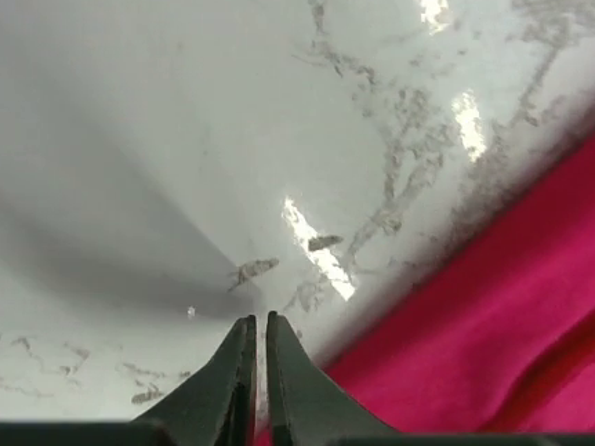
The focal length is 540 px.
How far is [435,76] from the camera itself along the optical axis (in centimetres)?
11.7

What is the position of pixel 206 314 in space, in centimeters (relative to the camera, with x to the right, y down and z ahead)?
(-2.6, 2.6, 14.9)

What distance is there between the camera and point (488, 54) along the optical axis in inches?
4.59

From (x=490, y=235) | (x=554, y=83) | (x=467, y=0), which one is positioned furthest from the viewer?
(x=490, y=235)

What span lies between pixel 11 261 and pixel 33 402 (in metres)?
0.06

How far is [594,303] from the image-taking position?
0.557ft

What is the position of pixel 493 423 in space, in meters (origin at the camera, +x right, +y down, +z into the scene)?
(0.078, 0.080, 0.215)

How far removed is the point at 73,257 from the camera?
0.12 m

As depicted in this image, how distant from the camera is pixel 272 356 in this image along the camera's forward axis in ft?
0.36

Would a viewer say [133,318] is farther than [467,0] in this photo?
Yes

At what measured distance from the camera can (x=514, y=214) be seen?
0.494ft

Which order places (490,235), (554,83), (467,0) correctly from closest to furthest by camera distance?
1. (467,0)
2. (554,83)
3. (490,235)

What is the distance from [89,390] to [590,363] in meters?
0.18

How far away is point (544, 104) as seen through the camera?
13.1 centimetres

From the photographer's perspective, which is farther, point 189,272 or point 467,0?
point 189,272

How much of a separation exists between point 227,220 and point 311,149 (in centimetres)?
2.6

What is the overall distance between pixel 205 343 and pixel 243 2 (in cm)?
9.9

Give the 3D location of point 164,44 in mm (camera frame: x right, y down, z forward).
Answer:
(-23, -31, 95)

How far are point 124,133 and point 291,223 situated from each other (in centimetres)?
4.7

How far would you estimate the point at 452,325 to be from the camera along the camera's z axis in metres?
0.16

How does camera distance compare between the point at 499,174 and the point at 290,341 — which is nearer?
the point at 290,341

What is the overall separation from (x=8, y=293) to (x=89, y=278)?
0.75 inches

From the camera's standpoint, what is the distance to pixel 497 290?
0.15 meters
